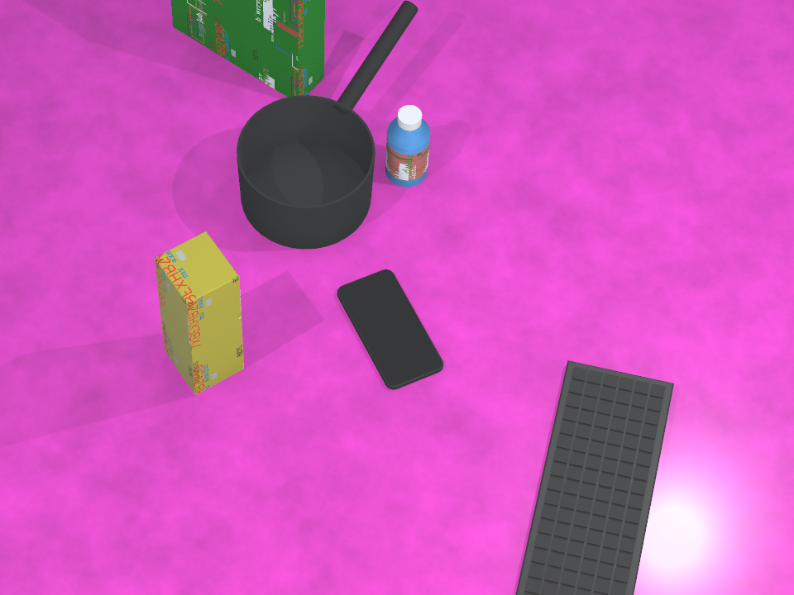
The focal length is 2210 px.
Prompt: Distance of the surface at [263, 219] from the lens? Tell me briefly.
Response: Depth: 9 ft.

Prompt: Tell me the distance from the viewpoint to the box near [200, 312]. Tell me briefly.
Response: Its depth is about 8 ft.

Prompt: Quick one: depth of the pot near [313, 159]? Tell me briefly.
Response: About 9 ft.

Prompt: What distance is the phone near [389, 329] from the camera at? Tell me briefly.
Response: 9 ft or so.

